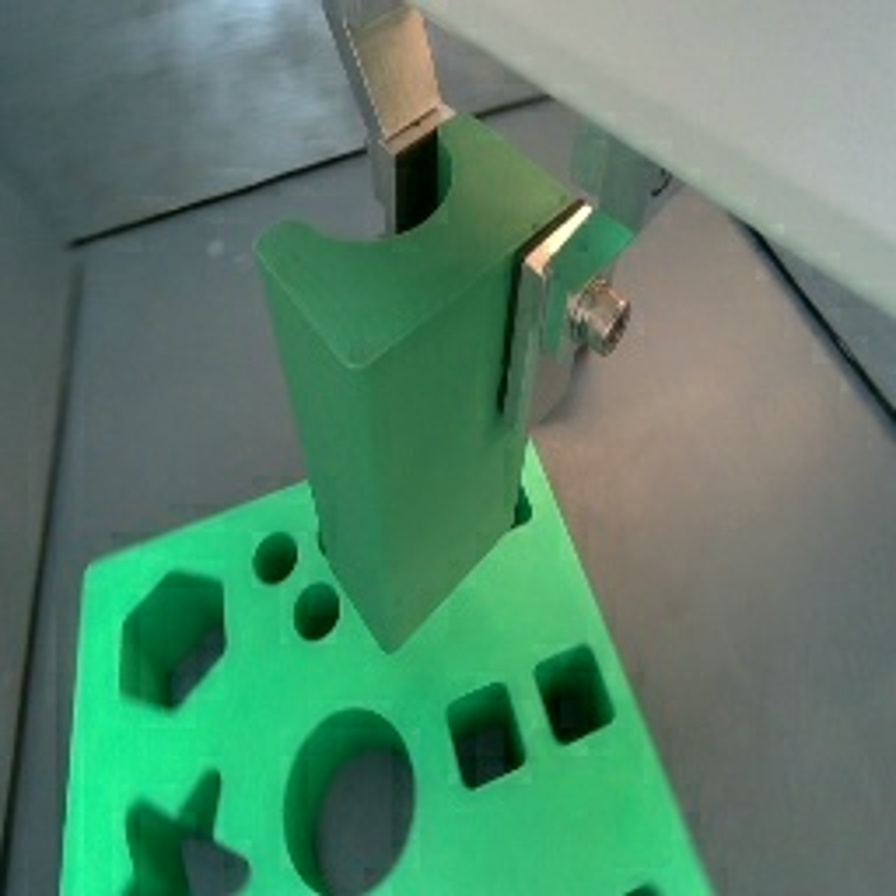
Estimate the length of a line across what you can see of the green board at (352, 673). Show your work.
Real size ≈ 24.0 cm
Endpoints: (78, 673), (621, 673)
Apparent size = 621 - 78 = 543 px
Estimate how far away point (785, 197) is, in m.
0.060
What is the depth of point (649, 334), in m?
0.384
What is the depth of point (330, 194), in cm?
48.5
